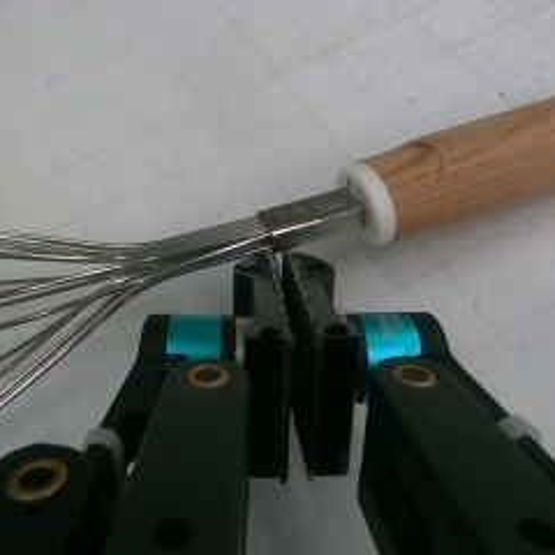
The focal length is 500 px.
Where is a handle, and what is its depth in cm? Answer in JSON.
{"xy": [509, 156], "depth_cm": 10.7}
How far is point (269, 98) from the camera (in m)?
0.149
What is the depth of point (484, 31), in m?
0.151
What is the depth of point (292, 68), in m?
0.154
